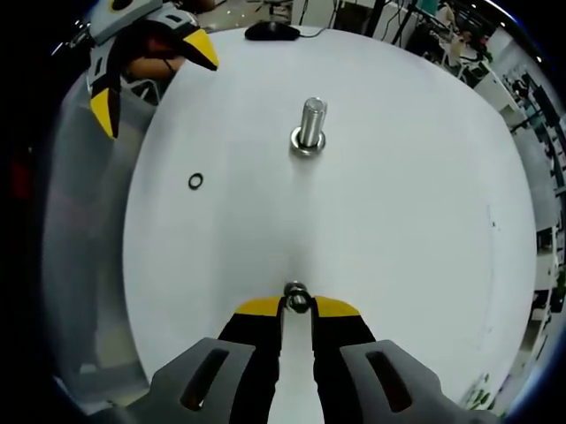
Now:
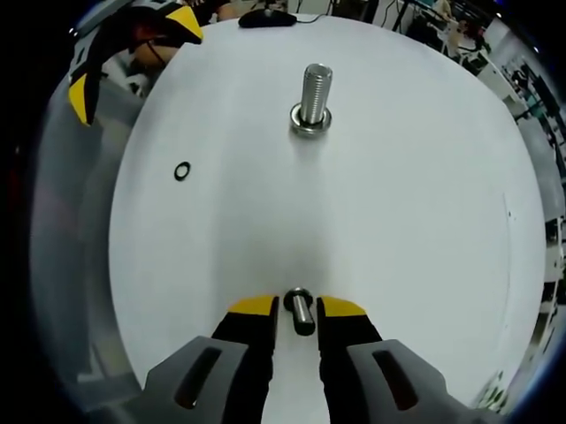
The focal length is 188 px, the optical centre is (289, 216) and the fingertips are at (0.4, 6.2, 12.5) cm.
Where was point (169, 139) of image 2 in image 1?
[181, 149]
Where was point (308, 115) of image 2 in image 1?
[305, 139]
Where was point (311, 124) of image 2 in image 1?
[308, 147]
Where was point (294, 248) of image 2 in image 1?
[291, 252]
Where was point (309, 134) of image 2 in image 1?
[306, 155]
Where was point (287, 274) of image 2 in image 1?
[285, 275]
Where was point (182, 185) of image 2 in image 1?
[195, 194]
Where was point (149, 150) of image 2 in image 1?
[162, 159]
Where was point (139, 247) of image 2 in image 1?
[152, 247]
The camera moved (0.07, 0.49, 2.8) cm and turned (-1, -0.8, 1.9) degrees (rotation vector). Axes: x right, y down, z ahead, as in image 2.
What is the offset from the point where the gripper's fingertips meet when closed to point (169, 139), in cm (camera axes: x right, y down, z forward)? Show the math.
Same point in image 1: (181, 149)
Lens distortion: too large to triangulate
Depth ≈ 15.6 cm
Right of the camera ≈ -12.6 cm
Down from the camera ≈ -8.1 cm
From the fingertips = (right, down, depth) − fingertips = (-12.6, -8.1, 15.6) − (0.4, 6.2, 12.5) = (-13.0, -14.3, 3.1) cm
Between the fingers? no
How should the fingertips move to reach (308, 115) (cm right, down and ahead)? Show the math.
Same point in image 1: (305, 139)
Lens distortion: too large to triangulate
Depth ≈ 13.1 cm
Right of the camera ≈ 1.5 cm
Down from the camera ≈ -7.9 cm
From the fingertips = (right, down, depth) − fingertips = (1.5, -7.9, 13.1) − (0.4, 6.2, 12.5) = (1.1, -14.1, 0.6) cm
Between the fingers? no
